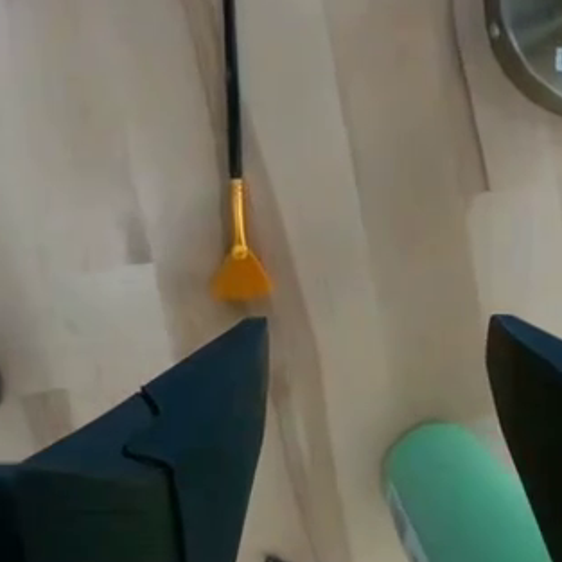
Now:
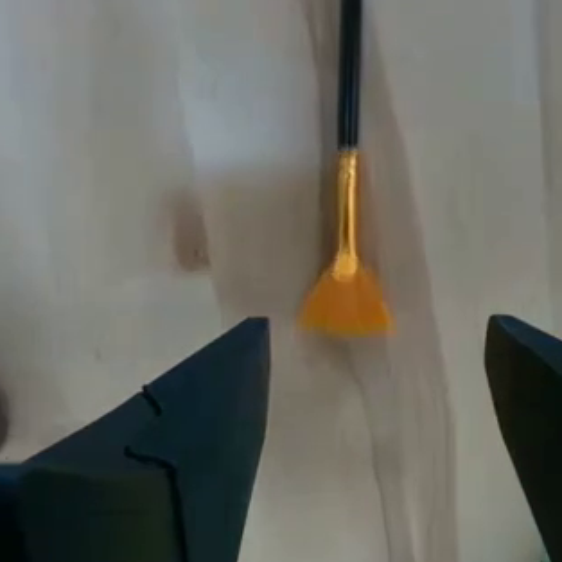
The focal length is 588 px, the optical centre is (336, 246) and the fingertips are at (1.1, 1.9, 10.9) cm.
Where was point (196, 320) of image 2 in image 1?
[143, 297]
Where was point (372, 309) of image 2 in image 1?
[259, 281]
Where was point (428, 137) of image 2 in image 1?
[284, 170]
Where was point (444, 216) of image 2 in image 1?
[299, 218]
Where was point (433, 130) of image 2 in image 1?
[287, 166]
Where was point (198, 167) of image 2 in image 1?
[141, 196]
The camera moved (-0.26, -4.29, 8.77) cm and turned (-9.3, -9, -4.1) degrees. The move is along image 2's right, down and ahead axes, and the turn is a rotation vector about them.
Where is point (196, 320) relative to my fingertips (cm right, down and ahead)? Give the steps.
Same point in image 1: (143, 297)
Lens distortion: small
With the camera's turn undone = (143, 297) rotated by (9.3, 9, 4.1) degrees = (241, 191)
Parallax in y = 191 − 320 = -129 px
Pixels from centre = 191 − 246 = -55 px
Depth = (focal length × move down − pixels from centre × move ahead) / parallax = (588 × (-4.29) − (-55) × 8.77) / (-129) = (-2522.52 − (-482.35)) / (-129) = -2040.17 / (-129) = 15.8 cm
Right of the camera = (x − centre x) × depth / focal length = (196 − 336) × 15.8 / 588 = -3.8 cm
Down from the camera = (y − centre y) × depth / focal length = (320 − 246) × 15.8 / 588 = 2.0 cm
Offset = (right, down, depth) − fingertips = (-3.8, 2.0, 15.8) − (1.1, 1.9, 10.9) = (-4.9, 0.1, 4.9) cm
Between the fingers? no
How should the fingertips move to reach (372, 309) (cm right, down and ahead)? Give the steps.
Same point in image 1: (259, 281)
Lens distortion: small
With the camera's turn undone = (259, 281) rotated by (9.3, 9, 4.1) degrees = (353, 183)
Parallax in y = 183 − 309 = -126 px
Pixels from centre = 183 − 246 = -63 px
Depth = (focal length × move down − pixels from centre × move ahead) / parallax = (588 × (-4.29) − (-63) × 8.77) / (-126) = (-2522.52 − (-552.51)) / (-126) = -1970.01 / (-126) = 15.6 cm
Right of the camera = (x − centre x) × depth / focal length = (372 − 336) × 15.6 / 588 = 1.0 cm
Down from the camera = (y − centre y) × depth / focal length = (309 − 246) × 15.6 / 588 = 1.7 cm
Offset = (right, down, depth) − fingertips = (1.0, 1.7, 15.6) − (1.1, 1.9, 10.9) = (-0.1, -0.2, 4.7) cm
Between the fingers? no
